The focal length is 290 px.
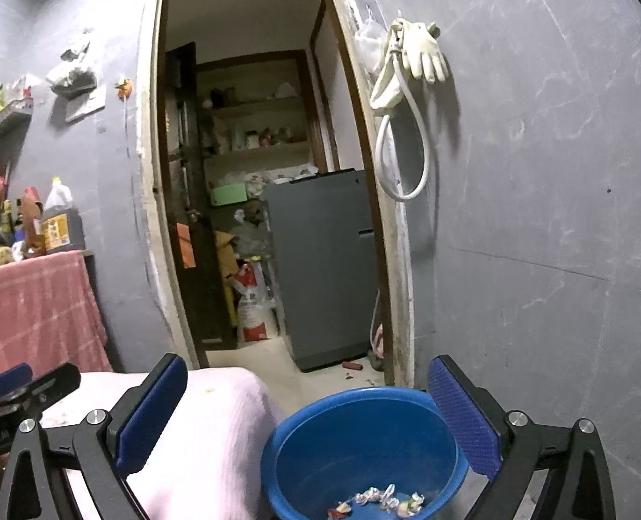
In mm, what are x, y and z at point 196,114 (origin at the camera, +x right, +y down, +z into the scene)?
(-732, -893, 1463)

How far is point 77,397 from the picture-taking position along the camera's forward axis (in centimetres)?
29.0

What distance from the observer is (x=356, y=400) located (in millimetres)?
420

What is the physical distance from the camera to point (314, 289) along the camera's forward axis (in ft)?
3.977

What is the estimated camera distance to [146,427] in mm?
65

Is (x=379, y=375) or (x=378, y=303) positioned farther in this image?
(x=378, y=303)

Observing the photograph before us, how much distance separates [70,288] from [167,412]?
74.5cm

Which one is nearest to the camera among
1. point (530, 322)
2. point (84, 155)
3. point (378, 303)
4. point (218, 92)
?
point (530, 322)

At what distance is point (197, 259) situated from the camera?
5.076 feet

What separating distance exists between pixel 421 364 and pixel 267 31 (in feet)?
7.352

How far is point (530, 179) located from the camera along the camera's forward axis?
44.0 cm

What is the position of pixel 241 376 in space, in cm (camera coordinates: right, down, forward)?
(-11.2, 16.7, 37.6)

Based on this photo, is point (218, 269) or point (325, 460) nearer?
point (325, 460)

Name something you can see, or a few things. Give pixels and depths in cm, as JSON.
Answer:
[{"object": "blue bucket", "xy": [330, 410], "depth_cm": 41.2}]

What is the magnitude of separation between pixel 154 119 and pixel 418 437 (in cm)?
105.1

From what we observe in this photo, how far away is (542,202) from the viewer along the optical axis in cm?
42.1

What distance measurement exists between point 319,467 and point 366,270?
0.932 meters

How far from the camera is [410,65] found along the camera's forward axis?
58.0 cm
